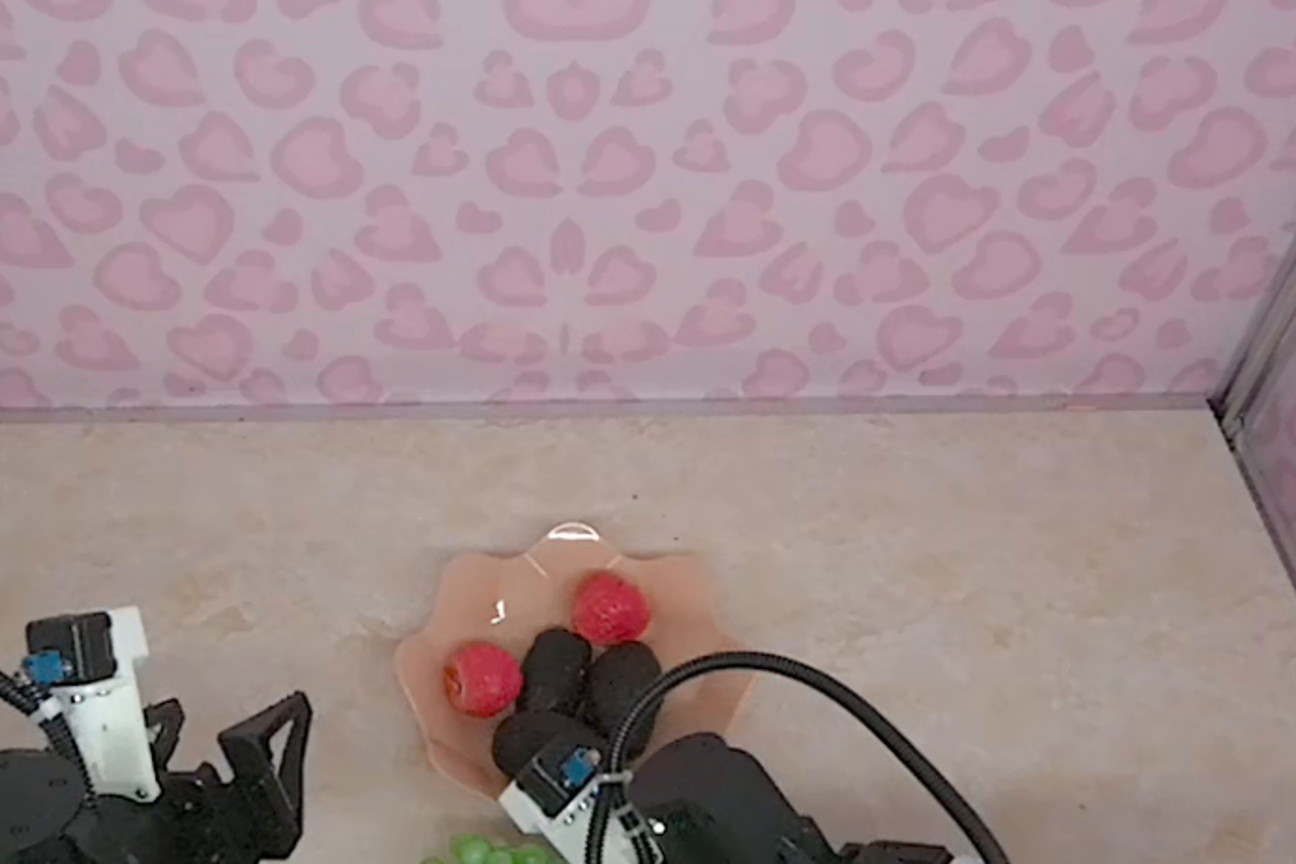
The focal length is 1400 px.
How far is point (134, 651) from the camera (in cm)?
66.0
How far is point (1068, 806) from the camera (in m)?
0.99
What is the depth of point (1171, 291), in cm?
118.3
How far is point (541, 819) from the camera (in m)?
0.78
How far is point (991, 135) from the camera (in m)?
1.07
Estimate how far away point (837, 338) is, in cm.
121.5
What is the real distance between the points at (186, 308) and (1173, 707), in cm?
83.8
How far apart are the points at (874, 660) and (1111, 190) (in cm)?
41.7
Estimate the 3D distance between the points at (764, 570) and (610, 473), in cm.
15.9
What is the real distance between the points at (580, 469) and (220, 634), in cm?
33.2
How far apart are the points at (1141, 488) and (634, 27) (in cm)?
58.2
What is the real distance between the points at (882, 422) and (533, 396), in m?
0.31
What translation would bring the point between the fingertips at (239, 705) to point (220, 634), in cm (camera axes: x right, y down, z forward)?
-7.7, -1.3, 34.2
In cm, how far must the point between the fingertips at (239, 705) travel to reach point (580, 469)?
51.2
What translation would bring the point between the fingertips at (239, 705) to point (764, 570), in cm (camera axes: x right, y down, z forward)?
35.2, -6.2, 36.7
